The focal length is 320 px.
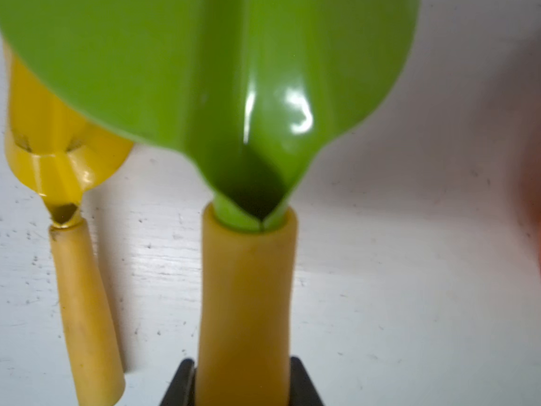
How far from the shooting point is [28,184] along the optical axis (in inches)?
5.11

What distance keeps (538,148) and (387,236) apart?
0.077m

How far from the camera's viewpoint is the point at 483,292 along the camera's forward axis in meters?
0.179

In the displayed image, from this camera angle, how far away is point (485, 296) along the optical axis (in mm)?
180

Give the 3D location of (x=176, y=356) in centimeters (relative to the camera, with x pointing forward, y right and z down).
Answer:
(18.2, -5.6, 8.4)

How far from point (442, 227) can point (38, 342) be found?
0.774 ft

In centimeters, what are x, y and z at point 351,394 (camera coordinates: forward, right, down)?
(19.2, 4.5, 10.3)

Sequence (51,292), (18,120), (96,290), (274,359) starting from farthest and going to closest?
(51,292)
(96,290)
(18,120)
(274,359)

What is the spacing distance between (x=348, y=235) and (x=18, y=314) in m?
0.195

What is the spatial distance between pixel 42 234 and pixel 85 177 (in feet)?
0.194

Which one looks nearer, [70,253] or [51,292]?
[70,253]

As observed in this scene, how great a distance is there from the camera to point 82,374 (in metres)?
0.154

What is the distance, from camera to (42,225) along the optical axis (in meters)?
0.161

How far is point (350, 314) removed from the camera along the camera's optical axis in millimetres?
180

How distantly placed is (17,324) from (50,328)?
0.021 metres

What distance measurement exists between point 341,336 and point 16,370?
19.9 centimetres

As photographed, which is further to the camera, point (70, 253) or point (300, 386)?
point (70, 253)

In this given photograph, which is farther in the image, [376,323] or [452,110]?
[376,323]

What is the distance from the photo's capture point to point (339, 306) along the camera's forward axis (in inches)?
7.03

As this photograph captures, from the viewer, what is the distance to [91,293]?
14.6 cm

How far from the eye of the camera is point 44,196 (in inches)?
5.18

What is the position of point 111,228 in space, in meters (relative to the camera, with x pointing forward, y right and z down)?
(0.162, -0.087, 0.013)

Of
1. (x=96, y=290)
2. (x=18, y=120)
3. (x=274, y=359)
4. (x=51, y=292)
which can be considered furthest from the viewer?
(x=51, y=292)
